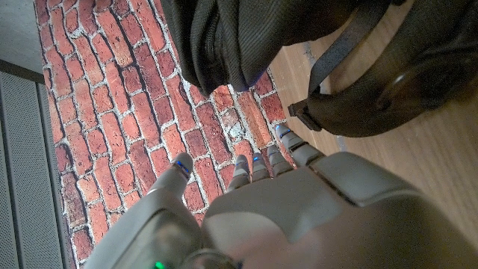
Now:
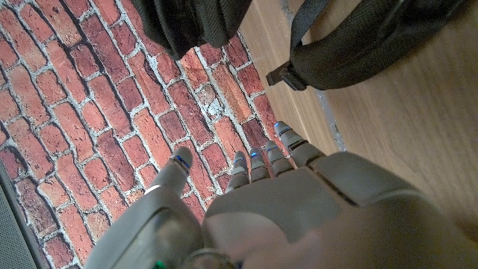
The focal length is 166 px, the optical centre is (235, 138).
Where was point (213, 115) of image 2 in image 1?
[234, 137]
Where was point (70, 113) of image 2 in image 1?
[113, 122]
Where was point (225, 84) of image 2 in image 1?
[249, 109]
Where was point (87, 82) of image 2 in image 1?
[131, 97]
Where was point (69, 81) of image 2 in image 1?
[117, 94]
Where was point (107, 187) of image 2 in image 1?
[131, 191]
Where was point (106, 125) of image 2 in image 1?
[139, 135]
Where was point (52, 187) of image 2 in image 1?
[88, 184]
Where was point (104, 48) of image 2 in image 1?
[148, 70]
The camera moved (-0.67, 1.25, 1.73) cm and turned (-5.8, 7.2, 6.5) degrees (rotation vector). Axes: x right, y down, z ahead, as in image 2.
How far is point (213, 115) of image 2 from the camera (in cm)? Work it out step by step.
In image 1: (234, 137)
Lens distortion: small
Without the rotation = (234, 137) rotated by (5.8, -7.2, -6.5) degrees = (212, 121)
Shift in y = 121 - 115 = 6 px, too small to triangulate
Estimated depth: about 50.7 cm
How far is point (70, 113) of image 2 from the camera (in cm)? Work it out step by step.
In image 1: (113, 122)
Lens distortion: small
Without the rotation = (113, 122) rotated by (5.8, -7.2, -6.5) degrees = (73, 119)
Shift in y = 119 - 113 = 6 px, too small to triangulate
Estimated depth: about 51.1 cm
